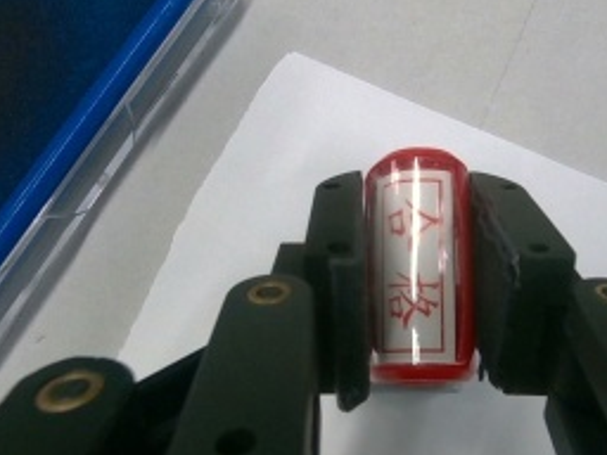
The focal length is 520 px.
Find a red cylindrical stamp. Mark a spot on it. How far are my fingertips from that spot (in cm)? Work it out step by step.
Where the fingertips would meet: at (402, 245), depth: about 10.8 cm
Red cylindrical stamp: at (416, 181), depth: about 10.7 cm
Forward = object depth - fingertip depth = 10.7 - 10.8 = -0.1 cm
Right of the fingertips: about 0.3 cm
Down from the fingertips: about -1.3 cm
Straight-line distance = sqrt(forward^2 + right^2 + down^2) = sqrt((-0.1)^2 + 0.3^2 + (-1.3)^2) = 1.3 cm
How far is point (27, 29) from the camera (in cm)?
13.7
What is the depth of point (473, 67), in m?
0.150
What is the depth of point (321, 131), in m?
0.145
